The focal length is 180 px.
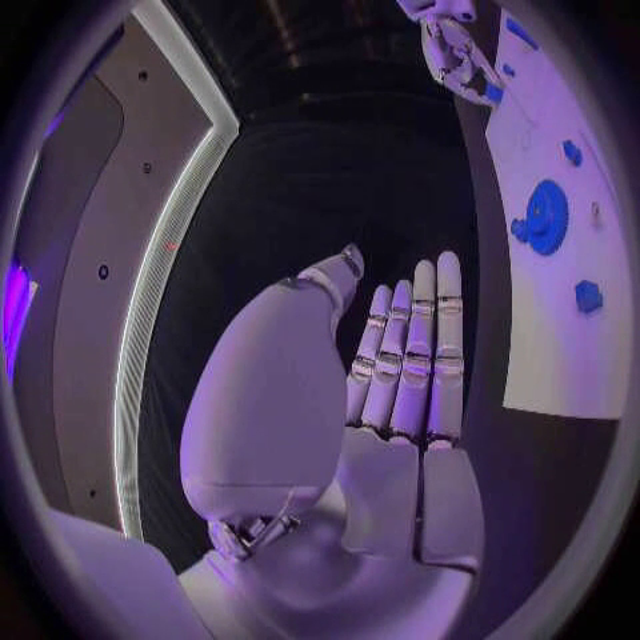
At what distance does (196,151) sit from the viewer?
0.870 meters

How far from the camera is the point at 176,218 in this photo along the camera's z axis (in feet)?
2.774

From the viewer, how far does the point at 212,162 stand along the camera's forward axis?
1.009 m

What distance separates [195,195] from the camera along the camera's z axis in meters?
0.934
